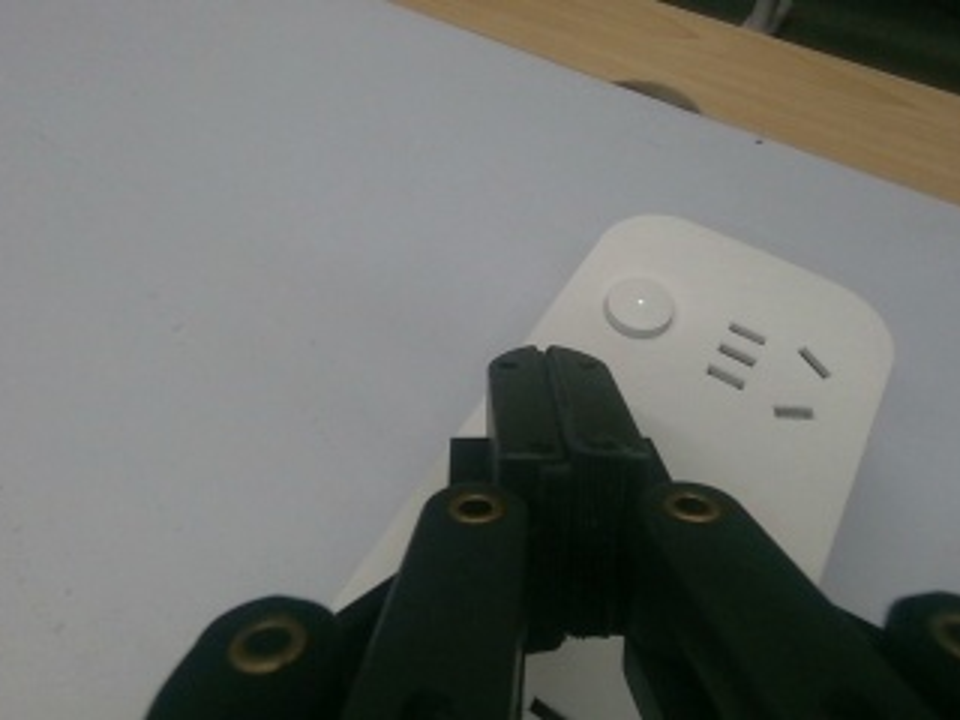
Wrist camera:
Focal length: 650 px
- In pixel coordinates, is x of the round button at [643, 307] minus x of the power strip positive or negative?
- Negative.
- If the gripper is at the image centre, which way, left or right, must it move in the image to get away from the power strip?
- Left.
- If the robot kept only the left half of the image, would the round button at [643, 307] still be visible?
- No.
